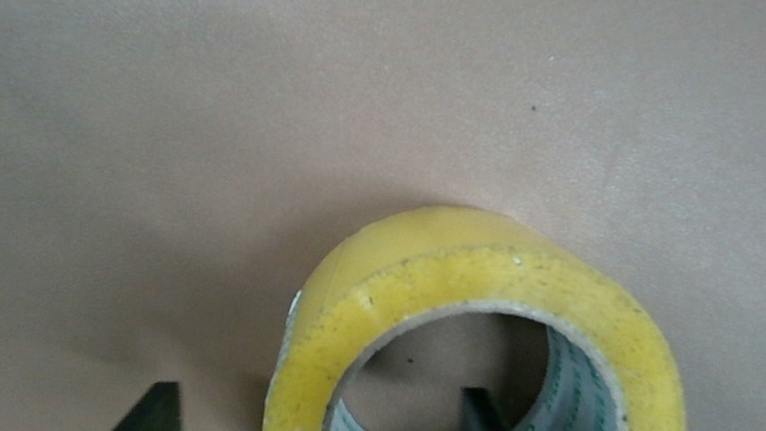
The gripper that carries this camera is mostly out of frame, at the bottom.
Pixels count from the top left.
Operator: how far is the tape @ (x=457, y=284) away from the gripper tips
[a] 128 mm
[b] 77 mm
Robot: [b] 77 mm
